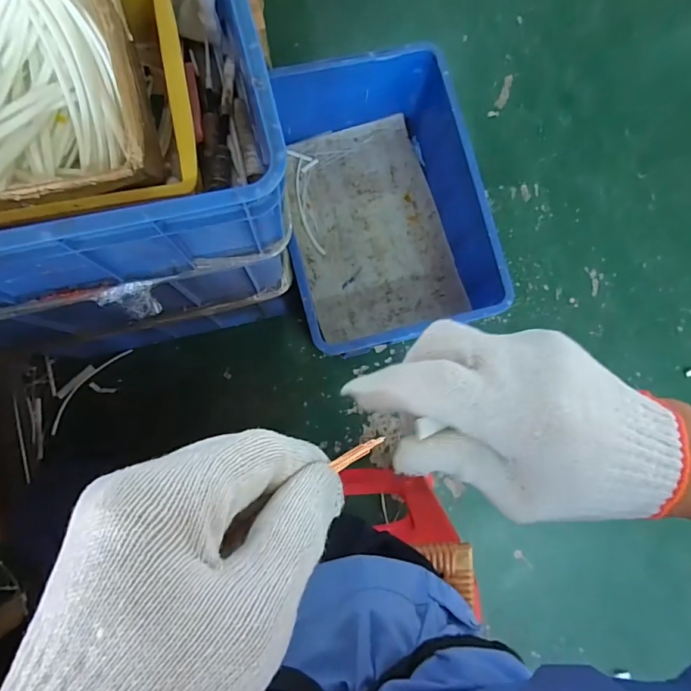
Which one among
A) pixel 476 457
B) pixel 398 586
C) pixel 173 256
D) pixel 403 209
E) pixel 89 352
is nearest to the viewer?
pixel 476 457

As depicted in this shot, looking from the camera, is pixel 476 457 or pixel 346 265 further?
pixel 346 265

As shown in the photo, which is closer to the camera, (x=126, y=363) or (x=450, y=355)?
(x=450, y=355)

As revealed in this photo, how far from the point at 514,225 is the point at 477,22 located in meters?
0.64

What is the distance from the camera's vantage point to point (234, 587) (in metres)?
0.14

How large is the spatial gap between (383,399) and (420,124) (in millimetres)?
1144

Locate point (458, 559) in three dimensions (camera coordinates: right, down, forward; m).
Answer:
(0.144, 0.271, 0.560)

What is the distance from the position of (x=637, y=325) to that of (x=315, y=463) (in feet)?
4.32

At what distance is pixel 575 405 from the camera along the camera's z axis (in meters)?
0.18

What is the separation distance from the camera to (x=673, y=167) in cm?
133.1

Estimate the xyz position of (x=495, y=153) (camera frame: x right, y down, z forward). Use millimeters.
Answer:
(427, -548, 1264)

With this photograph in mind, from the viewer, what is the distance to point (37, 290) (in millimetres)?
584

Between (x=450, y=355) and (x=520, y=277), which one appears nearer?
(x=450, y=355)

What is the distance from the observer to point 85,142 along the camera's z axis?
49.4 cm

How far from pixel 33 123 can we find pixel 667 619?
1.55 meters

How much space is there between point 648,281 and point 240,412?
1.18 metres

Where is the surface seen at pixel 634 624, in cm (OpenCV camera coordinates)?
(71.2, 68.8, 109.3)

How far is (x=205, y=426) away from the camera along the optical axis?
1.09 meters

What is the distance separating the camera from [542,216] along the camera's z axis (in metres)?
1.24

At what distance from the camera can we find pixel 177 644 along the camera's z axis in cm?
12.3

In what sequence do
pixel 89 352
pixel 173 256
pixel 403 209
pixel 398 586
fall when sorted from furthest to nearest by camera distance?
pixel 403 209 > pixel 89 352 > pixel 173 256 > pixel 398 586

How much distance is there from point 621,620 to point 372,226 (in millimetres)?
1177

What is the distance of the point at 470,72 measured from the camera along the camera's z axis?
1.26 meters
